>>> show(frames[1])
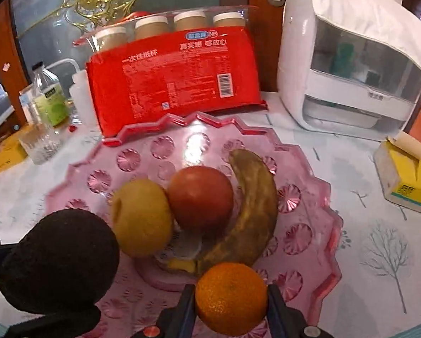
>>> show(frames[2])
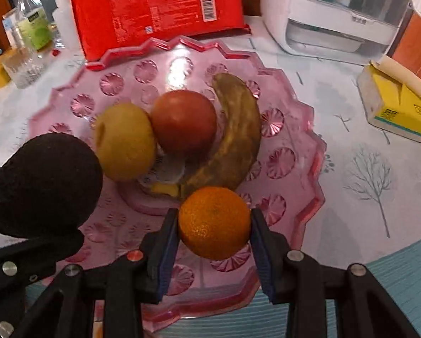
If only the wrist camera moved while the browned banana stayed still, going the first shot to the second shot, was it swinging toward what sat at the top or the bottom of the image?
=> the bottom
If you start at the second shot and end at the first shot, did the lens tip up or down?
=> up
